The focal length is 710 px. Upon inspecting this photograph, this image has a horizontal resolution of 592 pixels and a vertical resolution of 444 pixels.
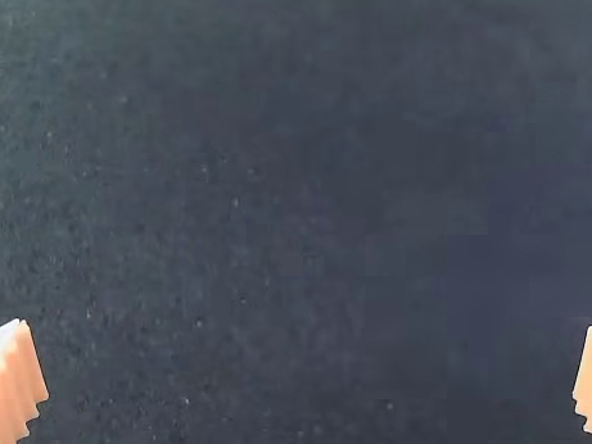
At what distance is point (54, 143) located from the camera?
0.962 feet

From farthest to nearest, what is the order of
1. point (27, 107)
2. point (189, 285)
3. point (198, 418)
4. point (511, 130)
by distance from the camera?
point (511, 130) > point (27, 107) > point (189, 285) > point (198, 418)

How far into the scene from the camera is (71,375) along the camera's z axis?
0.233m

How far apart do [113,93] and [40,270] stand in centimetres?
10.0

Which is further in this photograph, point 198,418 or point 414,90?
point 414,90

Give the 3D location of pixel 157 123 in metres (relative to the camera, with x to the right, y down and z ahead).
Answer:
(-0.062, -0.044, 0.309)

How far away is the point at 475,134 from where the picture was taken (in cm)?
34.3

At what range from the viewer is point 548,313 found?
28.2cm

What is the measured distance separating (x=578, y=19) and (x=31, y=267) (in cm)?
38.5

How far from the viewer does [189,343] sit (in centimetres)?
24.9

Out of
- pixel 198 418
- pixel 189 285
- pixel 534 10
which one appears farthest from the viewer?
pixel 534 10

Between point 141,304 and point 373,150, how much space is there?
13.0 cm

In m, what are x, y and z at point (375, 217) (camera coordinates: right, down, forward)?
(0.033, -0.002, 0.298)

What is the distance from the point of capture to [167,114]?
314 millimetres

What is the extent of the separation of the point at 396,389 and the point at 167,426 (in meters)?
0.084

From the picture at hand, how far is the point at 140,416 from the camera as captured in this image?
22.9 cm

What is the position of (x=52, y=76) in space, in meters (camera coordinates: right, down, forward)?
(-0.118, -0.070, 0.317)

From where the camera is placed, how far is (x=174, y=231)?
0.907 feet

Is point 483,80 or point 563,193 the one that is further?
point 483,80

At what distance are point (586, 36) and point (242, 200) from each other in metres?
0.282

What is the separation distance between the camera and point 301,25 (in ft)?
1.218

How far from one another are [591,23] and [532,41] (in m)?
0.076

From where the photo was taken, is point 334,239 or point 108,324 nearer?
point 108,324
